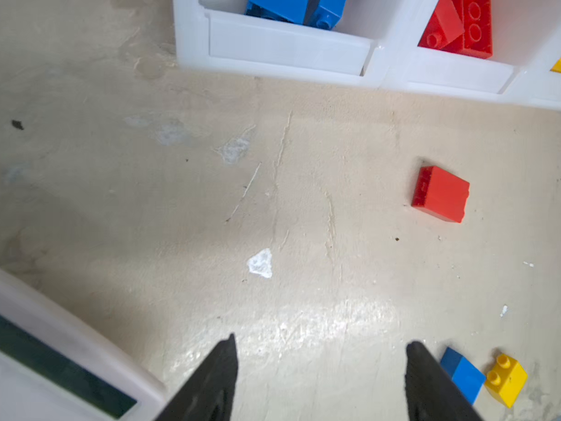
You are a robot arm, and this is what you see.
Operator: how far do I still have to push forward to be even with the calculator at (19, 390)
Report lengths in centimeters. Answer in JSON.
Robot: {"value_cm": 2.1}
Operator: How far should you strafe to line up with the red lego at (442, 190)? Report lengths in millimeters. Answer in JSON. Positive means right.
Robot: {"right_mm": 95}
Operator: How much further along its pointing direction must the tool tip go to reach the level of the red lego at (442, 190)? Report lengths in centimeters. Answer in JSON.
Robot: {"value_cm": 14.7}
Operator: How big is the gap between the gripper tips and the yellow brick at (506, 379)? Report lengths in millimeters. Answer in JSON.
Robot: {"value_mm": 245}
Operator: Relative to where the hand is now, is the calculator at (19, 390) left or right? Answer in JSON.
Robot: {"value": "left"}
